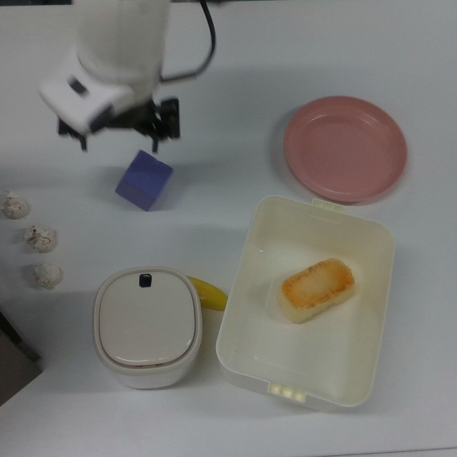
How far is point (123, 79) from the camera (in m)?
0.57
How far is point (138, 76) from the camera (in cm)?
57.6
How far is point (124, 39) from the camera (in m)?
0.51
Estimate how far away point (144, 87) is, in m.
0.60
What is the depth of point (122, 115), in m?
0.65
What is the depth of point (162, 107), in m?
0.71
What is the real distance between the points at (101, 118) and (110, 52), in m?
0.09
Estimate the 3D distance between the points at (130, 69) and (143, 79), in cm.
2.4
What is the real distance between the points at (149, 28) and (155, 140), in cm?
25.8
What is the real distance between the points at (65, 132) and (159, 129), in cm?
11.7
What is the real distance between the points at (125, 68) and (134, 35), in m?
0.05
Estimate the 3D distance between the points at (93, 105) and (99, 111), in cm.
0.8
